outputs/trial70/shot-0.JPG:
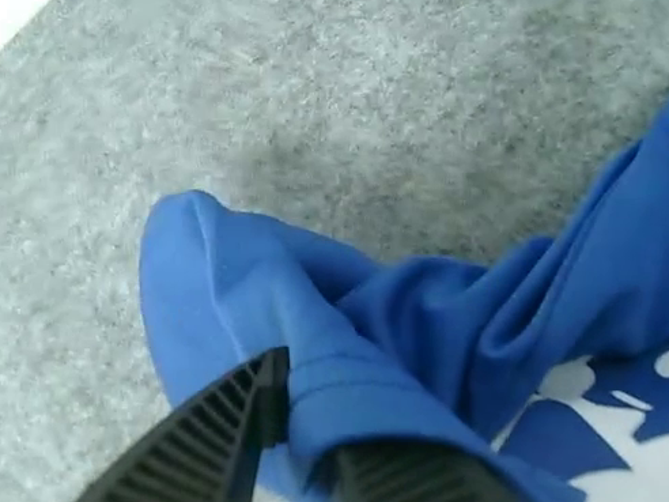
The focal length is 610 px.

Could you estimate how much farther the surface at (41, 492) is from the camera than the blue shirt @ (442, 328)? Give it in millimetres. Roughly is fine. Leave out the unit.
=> 78
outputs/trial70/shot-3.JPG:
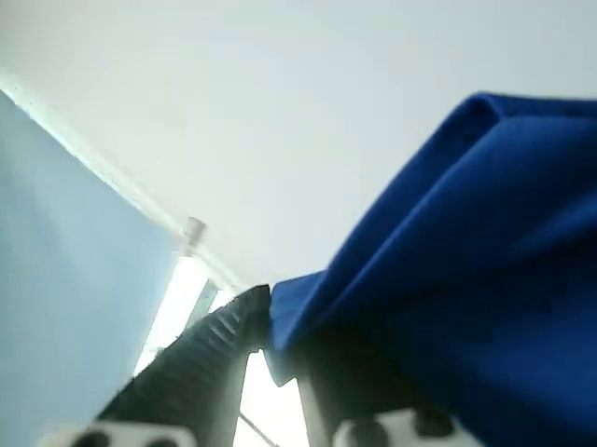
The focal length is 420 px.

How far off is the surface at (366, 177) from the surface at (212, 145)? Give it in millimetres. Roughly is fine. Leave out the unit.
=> 269
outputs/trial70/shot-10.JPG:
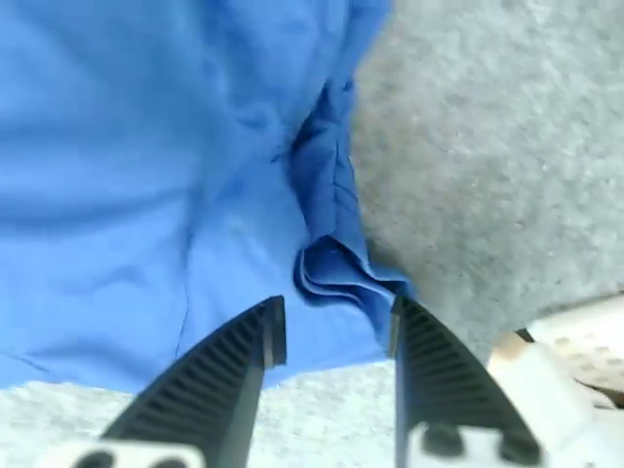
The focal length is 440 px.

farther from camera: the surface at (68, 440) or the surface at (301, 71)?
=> surface at (68, 440)
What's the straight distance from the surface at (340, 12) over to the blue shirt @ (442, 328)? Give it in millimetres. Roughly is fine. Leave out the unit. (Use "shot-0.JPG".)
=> 132
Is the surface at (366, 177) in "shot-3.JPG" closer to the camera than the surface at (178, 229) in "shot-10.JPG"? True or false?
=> False
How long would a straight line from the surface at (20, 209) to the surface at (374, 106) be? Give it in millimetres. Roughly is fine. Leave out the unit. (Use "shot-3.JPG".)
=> 827
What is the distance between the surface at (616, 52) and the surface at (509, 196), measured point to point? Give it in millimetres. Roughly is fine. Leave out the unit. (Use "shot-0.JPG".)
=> 54
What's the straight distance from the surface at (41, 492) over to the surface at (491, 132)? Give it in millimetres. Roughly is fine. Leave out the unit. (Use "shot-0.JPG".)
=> 214
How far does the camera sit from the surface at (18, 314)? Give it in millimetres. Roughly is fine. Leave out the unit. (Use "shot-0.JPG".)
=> 257
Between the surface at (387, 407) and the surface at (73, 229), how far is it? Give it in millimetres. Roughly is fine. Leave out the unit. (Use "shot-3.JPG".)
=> 944
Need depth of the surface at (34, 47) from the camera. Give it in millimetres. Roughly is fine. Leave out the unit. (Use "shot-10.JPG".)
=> 163
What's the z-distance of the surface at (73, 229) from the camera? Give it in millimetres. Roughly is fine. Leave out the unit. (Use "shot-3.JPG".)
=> 891
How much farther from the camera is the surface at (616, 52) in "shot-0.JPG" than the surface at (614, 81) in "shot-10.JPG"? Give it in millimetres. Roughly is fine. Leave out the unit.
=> 27
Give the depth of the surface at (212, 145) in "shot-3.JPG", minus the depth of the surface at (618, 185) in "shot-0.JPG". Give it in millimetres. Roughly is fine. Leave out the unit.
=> 546
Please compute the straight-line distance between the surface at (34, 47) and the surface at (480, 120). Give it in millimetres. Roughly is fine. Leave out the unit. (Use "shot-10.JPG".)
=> 171
